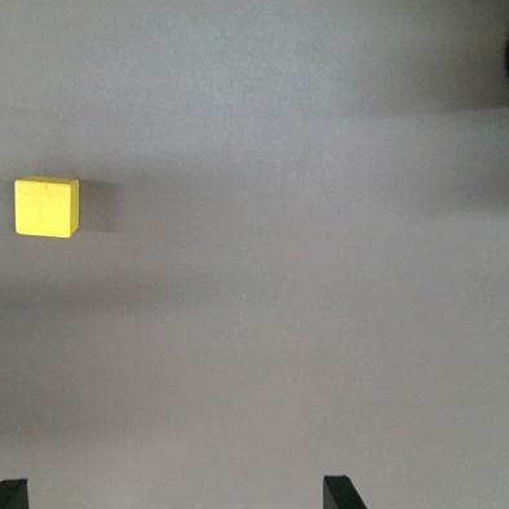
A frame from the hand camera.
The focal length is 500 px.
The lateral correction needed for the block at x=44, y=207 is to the left.
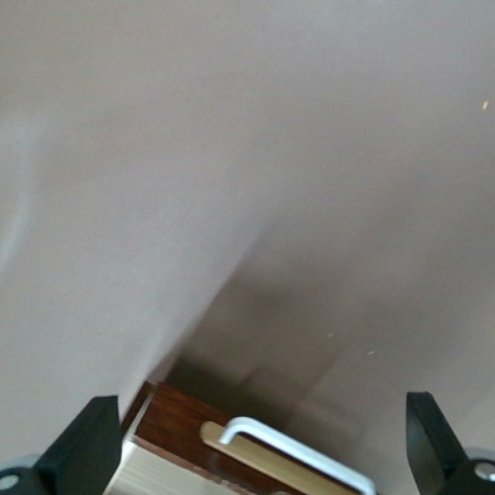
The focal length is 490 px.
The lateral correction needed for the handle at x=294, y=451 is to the right.
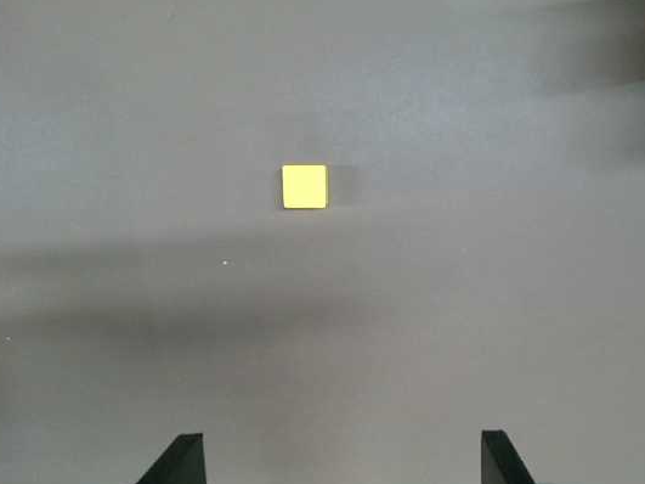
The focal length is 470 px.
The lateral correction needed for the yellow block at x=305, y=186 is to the left.
